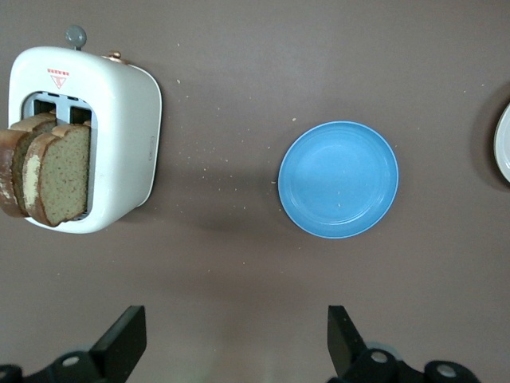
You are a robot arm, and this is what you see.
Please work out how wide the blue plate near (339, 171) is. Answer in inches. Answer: 7.8
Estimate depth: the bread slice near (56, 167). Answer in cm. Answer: 32.0
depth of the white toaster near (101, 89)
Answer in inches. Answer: 13.7
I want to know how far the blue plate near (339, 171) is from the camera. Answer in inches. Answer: 20.6
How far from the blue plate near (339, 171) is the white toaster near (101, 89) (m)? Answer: 0.369
